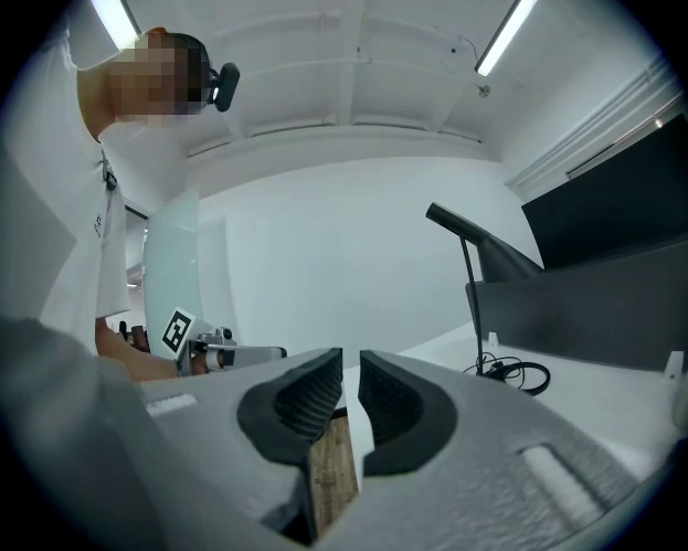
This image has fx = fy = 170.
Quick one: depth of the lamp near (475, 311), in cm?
33.6 centimetres.
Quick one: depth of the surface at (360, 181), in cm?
161.7 centimetres.
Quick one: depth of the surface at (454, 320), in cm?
146.9 centimetres.
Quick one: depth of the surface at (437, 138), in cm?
204.9 centimetres.
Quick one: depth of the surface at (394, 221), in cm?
157.1 centimetres.
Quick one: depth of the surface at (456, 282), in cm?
152.1 centimetres.
